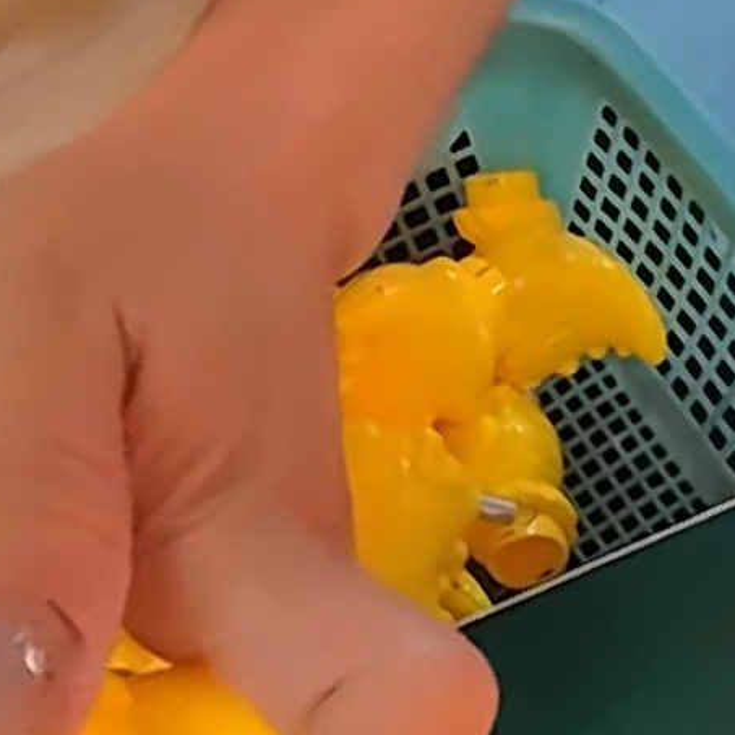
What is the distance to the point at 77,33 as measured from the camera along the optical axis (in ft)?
0.975

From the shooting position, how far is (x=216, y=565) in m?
0.136

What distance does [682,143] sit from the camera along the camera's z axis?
31.8cm

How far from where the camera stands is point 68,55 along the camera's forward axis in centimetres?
30.5

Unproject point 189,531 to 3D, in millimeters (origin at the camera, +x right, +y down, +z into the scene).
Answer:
(-20, 19, 140)

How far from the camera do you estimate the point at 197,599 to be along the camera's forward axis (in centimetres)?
13.7

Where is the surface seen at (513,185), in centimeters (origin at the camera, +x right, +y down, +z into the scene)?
(4.6, -5.6, 36.7)

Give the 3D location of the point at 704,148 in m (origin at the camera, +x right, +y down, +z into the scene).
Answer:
(0.092, -0.060, 0.314)

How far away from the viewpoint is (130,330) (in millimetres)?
147

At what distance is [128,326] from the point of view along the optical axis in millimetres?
147

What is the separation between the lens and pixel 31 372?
0.461ft

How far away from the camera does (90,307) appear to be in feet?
0.485
